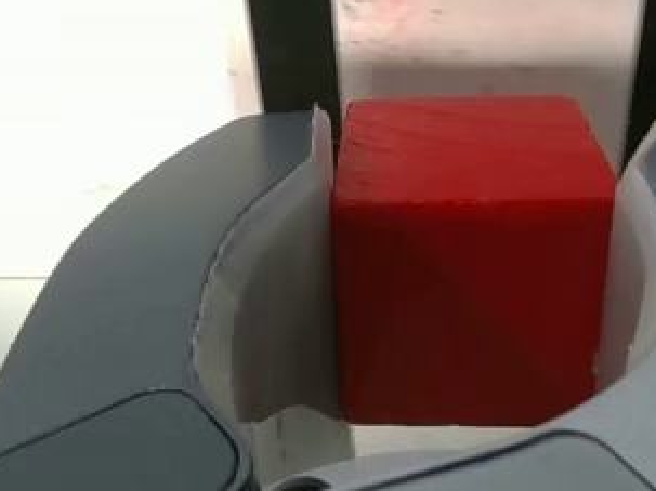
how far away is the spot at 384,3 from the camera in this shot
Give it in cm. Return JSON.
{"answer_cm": 16.9}
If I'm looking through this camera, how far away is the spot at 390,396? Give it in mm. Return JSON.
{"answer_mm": 129}
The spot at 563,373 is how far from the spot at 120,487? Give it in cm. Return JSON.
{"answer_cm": 7.5}
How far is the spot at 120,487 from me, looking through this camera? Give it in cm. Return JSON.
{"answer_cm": 6.9}
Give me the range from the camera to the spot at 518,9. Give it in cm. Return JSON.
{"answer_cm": 16.8}
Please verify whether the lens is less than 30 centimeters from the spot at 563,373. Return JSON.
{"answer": true}
